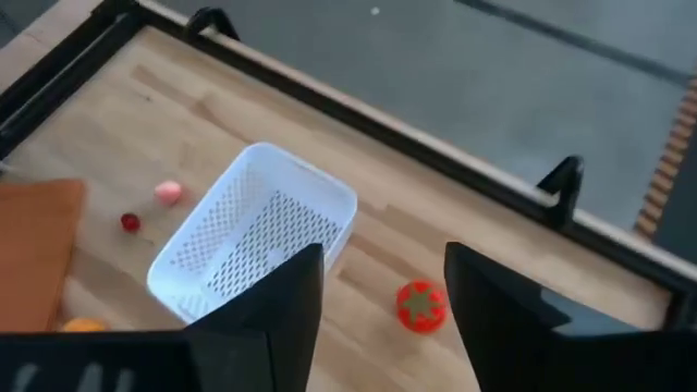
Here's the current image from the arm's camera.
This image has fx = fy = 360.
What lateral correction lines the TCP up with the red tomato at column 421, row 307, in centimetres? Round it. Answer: 6 cm right
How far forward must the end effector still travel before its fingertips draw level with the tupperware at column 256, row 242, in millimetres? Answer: approx. 300 mm
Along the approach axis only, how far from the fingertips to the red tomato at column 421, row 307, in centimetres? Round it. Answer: approx. 21 cm
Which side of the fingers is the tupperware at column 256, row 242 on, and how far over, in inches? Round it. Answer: 5 in left
